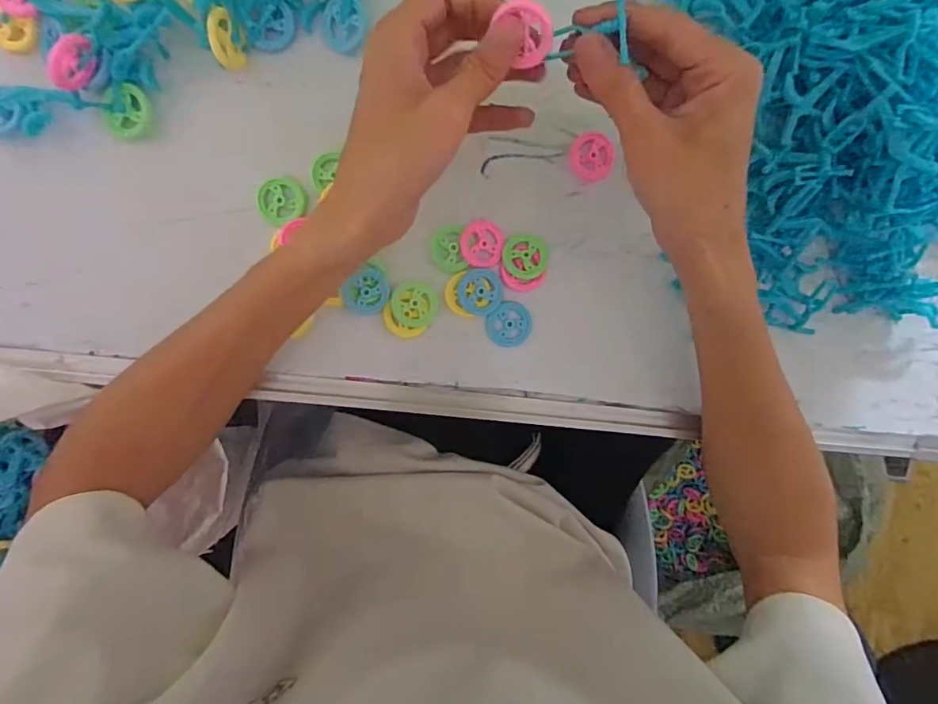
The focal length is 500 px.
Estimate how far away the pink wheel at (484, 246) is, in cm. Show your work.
Edges: (481, 219), (481, 268)
True size ≈ 3.1 cm
Size in pixels = 268 - 219 = 49 px
Distance = focal length × true size / size in pixels = 500 × 3.1 / 49 = 31.6 cm
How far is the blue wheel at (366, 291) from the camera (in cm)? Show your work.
Edges: (368, 262), (368, 315)
True size ≈ 3.3 cm
Size in pixels = 315 - 262 = 53 px
Distance = focal length × true size / size in pixels = 500 × 3.3 / 53 = 31.1 cm
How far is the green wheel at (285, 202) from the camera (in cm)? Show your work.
Edges: (256, 200), (308, 200)
True size ≈ 3.2 cm
Size in pixels = 308 - 256 = 52 px
Distance = focal length × true size / size in pixels = 500 × 3.2 / 52 = 30.8 cm
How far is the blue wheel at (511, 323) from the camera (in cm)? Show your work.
Edges: (484, 323), (532, 323)
True size ≈ 3.2 cm
Size in pixels = 532 - 484 = 48 px
Distance = focal length × true size / size in pixels = 500 × 3.2 / 48 = 33.3 cm
